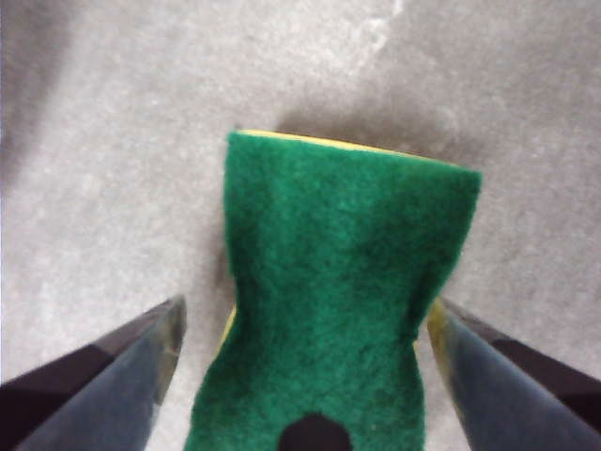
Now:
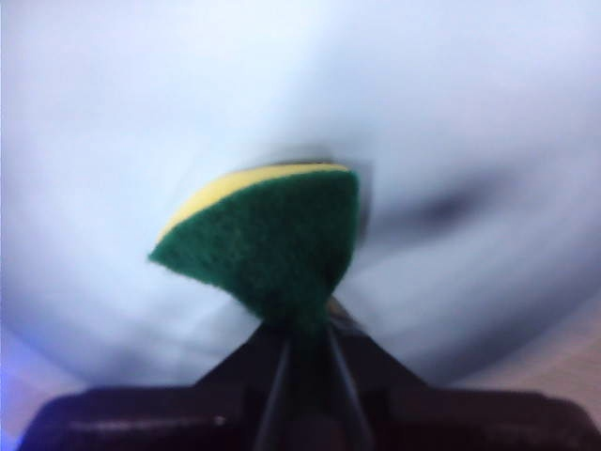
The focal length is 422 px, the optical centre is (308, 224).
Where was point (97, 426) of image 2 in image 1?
on the gripper
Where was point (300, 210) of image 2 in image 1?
moved
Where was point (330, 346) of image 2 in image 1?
on the gripper
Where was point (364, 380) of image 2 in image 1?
on the gripper
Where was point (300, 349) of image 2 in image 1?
on the gripper
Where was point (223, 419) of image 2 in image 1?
on the gripper
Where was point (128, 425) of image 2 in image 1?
on the gripper
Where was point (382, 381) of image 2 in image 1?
on the gripper
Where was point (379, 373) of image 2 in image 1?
on the gripper
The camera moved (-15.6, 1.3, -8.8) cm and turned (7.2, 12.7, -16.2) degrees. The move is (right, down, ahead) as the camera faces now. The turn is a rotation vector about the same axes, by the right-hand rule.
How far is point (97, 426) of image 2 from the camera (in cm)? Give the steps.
Same point in image 1: it moves with the camera, so can't triangulate
Estimated depth ~ 5.3 cm
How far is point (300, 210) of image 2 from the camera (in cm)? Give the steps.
Same point in image 1: it moved, so can't triangulate
Estimated depth ~ 11.6 cm
